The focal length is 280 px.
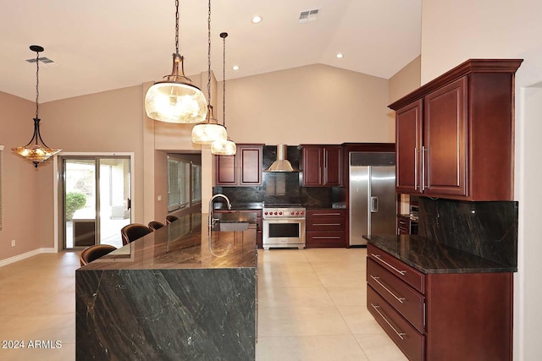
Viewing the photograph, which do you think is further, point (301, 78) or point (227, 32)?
point (301, 78)

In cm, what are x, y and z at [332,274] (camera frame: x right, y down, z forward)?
(98, 150, 445)

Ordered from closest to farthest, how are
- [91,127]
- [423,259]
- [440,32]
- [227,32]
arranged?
[423,259]
[440,32]
[227,32]
[91,127]

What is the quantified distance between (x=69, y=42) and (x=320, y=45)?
13.9 ft

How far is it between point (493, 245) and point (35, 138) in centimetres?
728

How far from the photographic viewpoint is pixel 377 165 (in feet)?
19.7

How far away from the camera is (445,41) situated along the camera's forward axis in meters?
2.71

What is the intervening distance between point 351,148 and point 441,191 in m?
3.94

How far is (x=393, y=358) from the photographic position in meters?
2.35

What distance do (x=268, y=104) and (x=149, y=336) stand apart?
561 centimetres

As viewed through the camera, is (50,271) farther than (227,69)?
No

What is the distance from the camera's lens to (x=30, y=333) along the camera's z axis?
2.73 meters

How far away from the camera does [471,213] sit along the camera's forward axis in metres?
2.34

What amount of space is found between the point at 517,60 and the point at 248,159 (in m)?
4.83

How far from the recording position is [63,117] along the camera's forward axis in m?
5.70

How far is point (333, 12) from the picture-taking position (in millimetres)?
4469

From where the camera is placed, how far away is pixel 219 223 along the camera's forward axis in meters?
3.48

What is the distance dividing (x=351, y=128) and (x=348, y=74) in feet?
4.17

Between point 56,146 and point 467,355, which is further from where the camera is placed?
point 56,146

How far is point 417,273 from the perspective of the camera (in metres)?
2.05

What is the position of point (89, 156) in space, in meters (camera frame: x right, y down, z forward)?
(-3.77, -0.49, 5.80)

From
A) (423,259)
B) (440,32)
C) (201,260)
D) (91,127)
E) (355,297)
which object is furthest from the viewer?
(91,127)

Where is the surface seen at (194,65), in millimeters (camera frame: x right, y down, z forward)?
(-1458, -2192, 5320)
